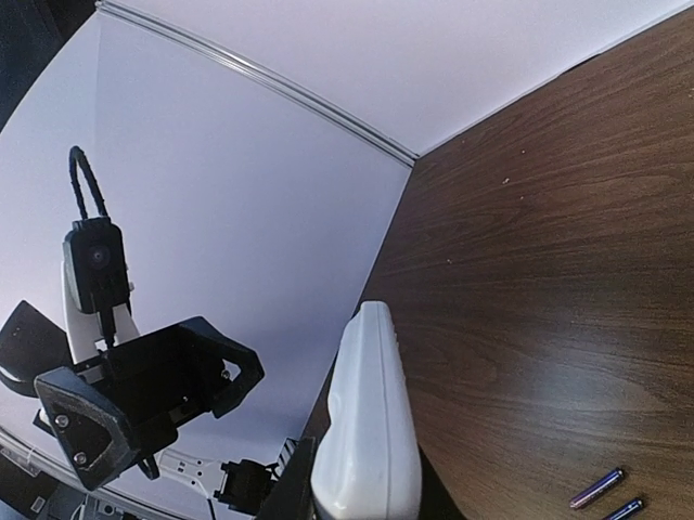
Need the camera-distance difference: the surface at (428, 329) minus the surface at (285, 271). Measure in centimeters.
Roughly -30cm

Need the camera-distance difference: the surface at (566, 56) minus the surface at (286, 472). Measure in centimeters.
Roughly 36cm

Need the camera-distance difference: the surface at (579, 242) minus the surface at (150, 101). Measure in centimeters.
Roughly -39cm

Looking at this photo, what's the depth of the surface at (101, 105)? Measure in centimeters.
Roughly 66cm

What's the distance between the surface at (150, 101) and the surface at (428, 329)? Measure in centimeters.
Roughly 76cm

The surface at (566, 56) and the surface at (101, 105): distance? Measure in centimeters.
Roughly 93cm

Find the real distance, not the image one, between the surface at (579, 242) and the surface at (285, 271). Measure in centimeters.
Roughly 60cm

